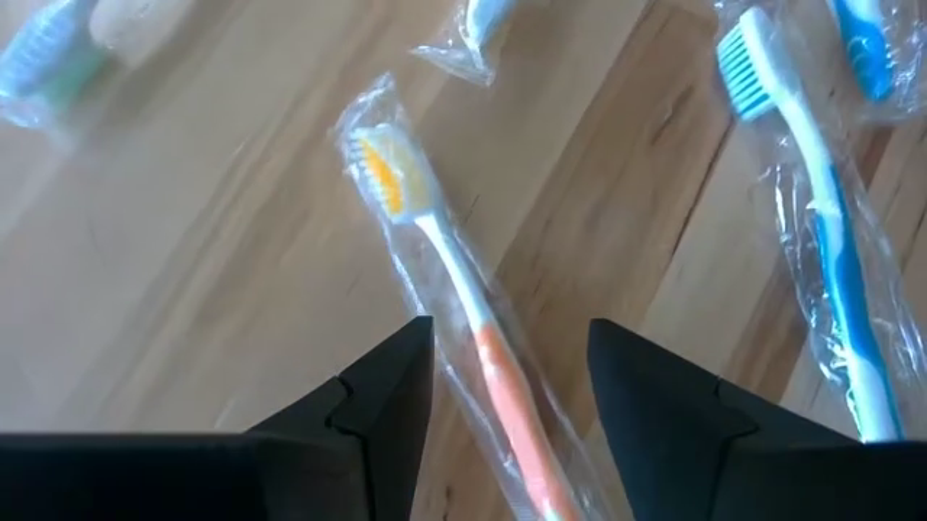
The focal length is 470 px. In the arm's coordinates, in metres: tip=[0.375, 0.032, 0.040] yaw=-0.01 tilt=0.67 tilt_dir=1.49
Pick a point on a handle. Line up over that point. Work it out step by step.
Handle: pixel (877, 62)
Where the gripper would land: (497, 358)
Offset right in the picture: about 0.119 m
Offset up in the picture: about 0.089 m
Picture right, in the arm's axes = (cos(yaw), sin(yaw)) = (cos(-0.01), sin(-0.01)) = (1.000, -0.010)
Picture up, in the arm's axes = (-sin(yaw), cos(yaw)) = (0.010, 1.000)
Move = offset right * picture right + offset up * picture up = 0.119 * (1.000, -0.010) + 0.089 * (0.010, 1.000) = (0.120, 0.088) m
New position = tip + move = (0.375, 0.032) + (0.120, 0.088) = (0.495, 0.120) m
Length of the move = sqrt(0.120^2 + 0.088^2) = 0.149 m
Lined up before moving (within 0.02 m)? 0.149 >= 0.02, so no
